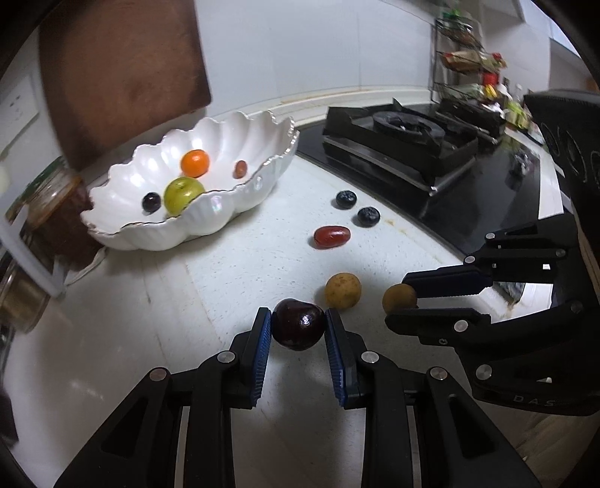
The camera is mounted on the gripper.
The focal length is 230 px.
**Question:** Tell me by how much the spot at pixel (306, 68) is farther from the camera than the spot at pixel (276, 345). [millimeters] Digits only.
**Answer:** 228

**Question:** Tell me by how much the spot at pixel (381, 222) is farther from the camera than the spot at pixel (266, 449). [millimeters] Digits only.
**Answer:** 115

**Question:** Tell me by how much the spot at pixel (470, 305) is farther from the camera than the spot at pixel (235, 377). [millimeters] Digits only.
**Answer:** 76

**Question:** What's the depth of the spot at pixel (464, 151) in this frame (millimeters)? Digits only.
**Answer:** 241

